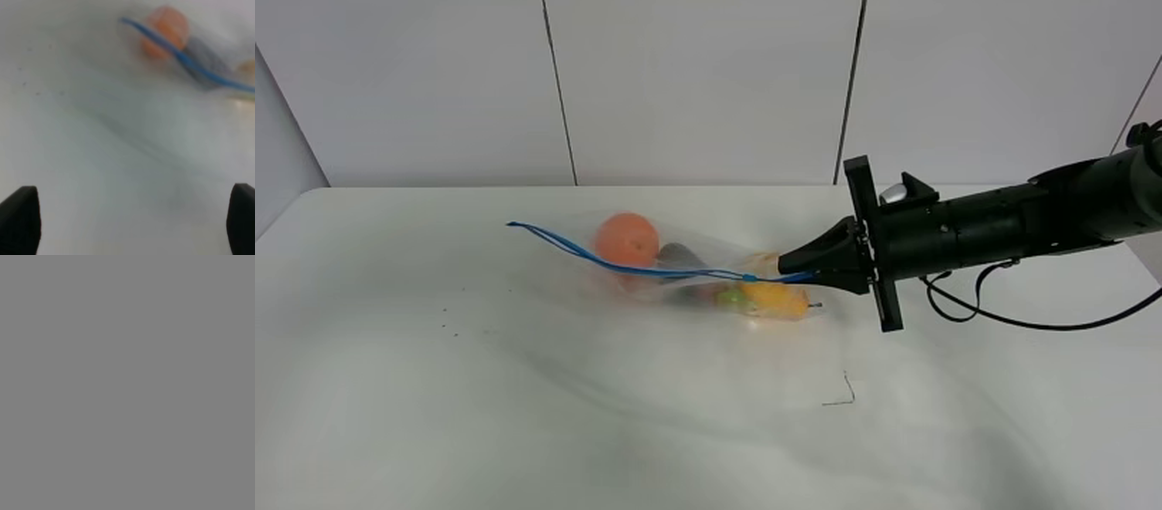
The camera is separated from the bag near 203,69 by 58.7 cm.
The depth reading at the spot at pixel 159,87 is 53.6 cm.
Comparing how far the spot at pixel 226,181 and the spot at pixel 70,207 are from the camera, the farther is the spot at pixel 226,181.
